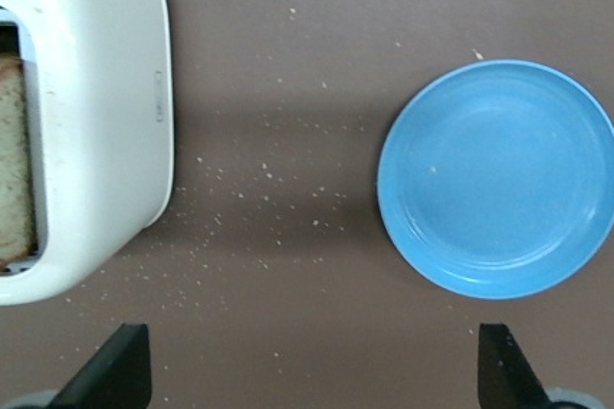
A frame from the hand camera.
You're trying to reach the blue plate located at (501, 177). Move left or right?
right
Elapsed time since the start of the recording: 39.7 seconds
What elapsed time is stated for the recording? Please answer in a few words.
39.7 seconds
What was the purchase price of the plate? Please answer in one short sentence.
The price of the plate cannot be determined from the photo.
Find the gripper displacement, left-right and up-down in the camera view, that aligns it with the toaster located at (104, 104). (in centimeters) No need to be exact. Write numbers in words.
thirteen centimetres left; six centimetres up
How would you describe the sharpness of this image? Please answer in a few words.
Slightly soft and grainy.
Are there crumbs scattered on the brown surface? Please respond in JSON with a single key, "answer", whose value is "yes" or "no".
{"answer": "yes"}
